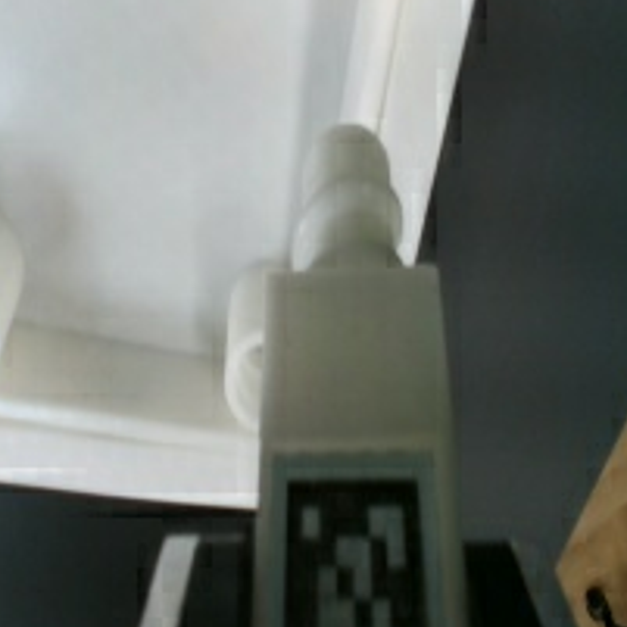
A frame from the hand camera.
Question: Range to pixel (444, 263)?
Answer: 21.6 cm.

Question: Range to pixel (73, 45)?
Answer: 16.9 cm.

Question: Range to pixel (1, 266)?
Answer: 18.8 cm.

